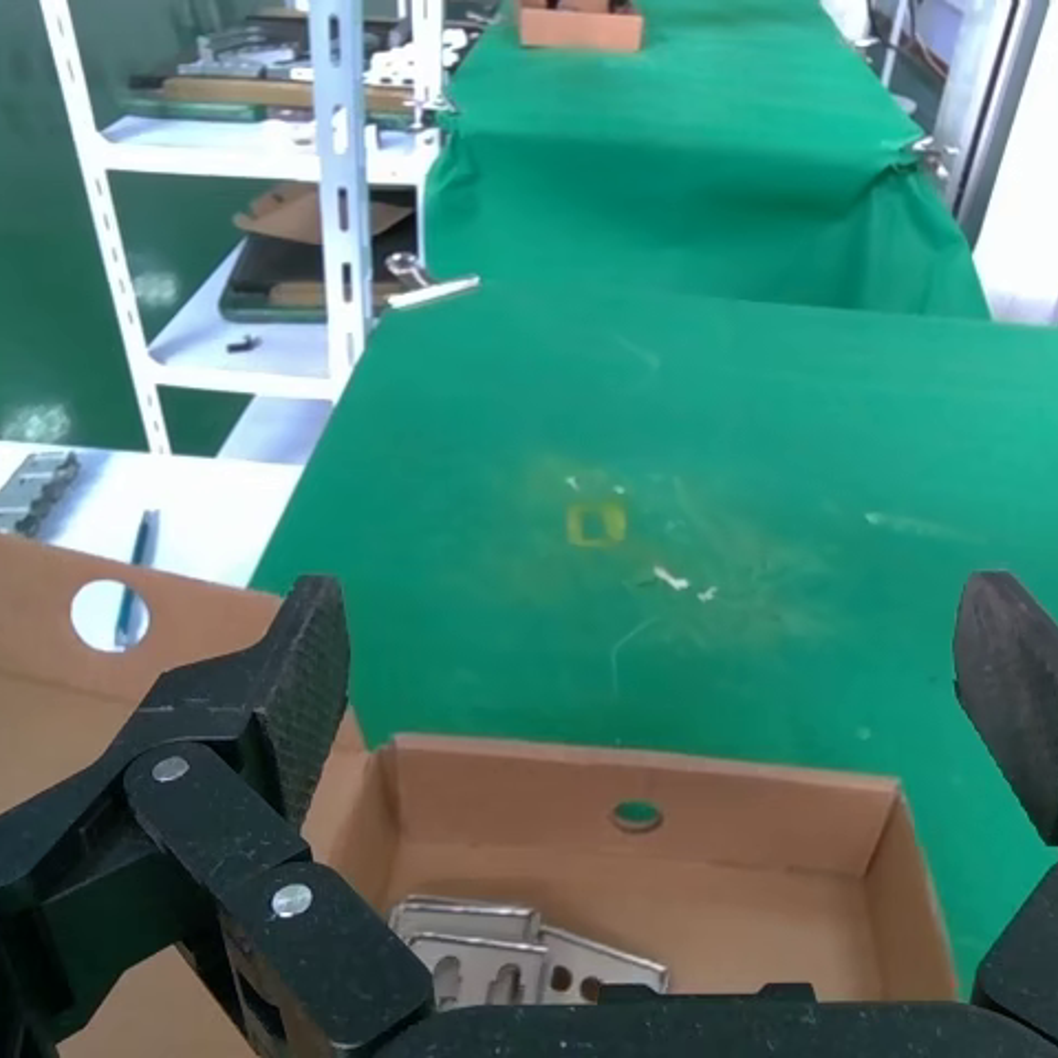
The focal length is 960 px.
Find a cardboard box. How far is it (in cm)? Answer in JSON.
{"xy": [763, 891], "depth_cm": 34.5}
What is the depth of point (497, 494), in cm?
52.1
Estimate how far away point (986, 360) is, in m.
0.694
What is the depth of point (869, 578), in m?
0.491
